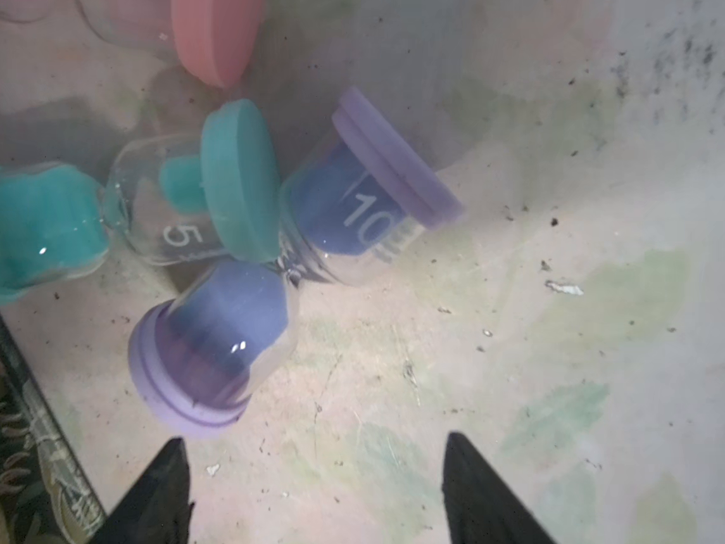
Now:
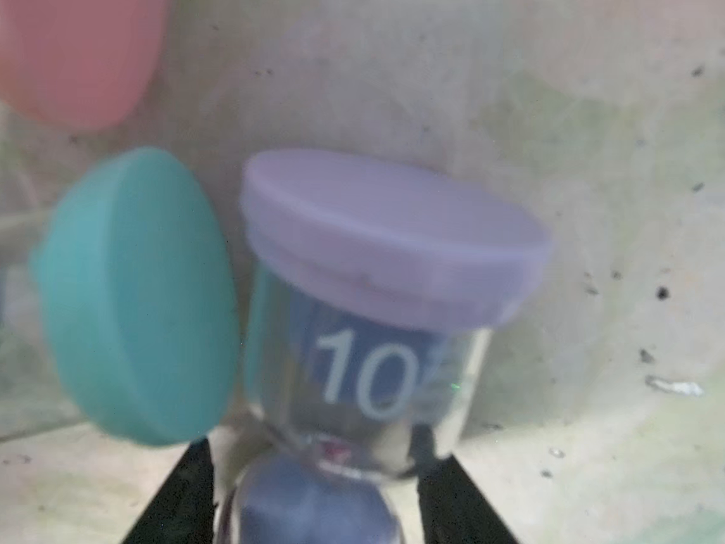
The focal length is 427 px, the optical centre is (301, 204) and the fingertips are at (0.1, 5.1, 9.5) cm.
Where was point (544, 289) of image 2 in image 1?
[480, 215]
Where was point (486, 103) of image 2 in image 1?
[445, 93]
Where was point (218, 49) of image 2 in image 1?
[286, 51]
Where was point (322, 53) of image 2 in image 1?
[348, 57]
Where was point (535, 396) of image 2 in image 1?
[473, 290]
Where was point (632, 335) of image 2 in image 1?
[535, 250]
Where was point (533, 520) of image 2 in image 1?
[471, 384]
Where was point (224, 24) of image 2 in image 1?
[291, 36]
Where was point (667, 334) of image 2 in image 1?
[558, 250]
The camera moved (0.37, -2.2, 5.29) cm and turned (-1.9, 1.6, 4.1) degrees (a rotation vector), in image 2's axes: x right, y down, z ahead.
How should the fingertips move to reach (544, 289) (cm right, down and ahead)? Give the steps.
Match in image 1: (480, 215)
Lens distortion: small
Corrected for the turn = (480, 215) rotated by (1.9, -1.6, -4.1) degrees = (466, 189)
Shift in y = 189 - 289 = -100 px
Pixels from centre = 189 - 204 = -15 px
Depth = (focal length * move down - pixels from centre * move ahead) / shift = (427 * (-2.2) - (-15) * 5.29) / (-100) = (-939.4 - (-79.35)) / (-100) = -860.05 / (-100) = 8.6 cm
Right of the camera = (x - centre x) * depth / focal length = (544 - 301) * 8.6 / 427 = 4.9 cm
Down from the camera = (y - centre y) * depth / focal length = (289 - 204) * 8.6 / 427 = 1.7 cm
From the fingertips = (right, down, depth) - fingertips = (4.9, 1.7, 8.6) - (0.1, 5.1, 9.5) = (4.8, -3.4, -0.9) cm
If I closed now, would that point be between the fingertips? no
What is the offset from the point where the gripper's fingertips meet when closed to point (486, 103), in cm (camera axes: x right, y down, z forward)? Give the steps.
Match in image 1: (445, 93)
Lens distortion: small
Corrected for the turn = (445, 93) rotated by (1.9, -1.6, -4.1) degrees = (424, 69)
Shift in x = 424 - 486 = -62 px
Pixels from centre = 424 - 301 = 123 px
Depth = (focal length * move right - pixels from centre * move ahead) / shift = (427 * 0.37 - 123 * 5.29) / (-62) = (157.99 - 650.67) / (-62) = -492.68 / (-62) = 7.9 cm
Right of the camera = (x - centre x) * depth / focal length = (486 - 301) * 7.9 / 427 = 3.4 cm
Down from the camera = (y - centre y) * depth / focal length = (103 - 204) * 7.9 / 427 = -1.9 cm
From the fingertips = (right, down, depth) - fingertips = (3.4, -1.9, 7.9) - (0.1, 5.1, 9.5) = (3.3, -7.0, -1.6) cm
If I closed now, would that point be between the fingertips? no
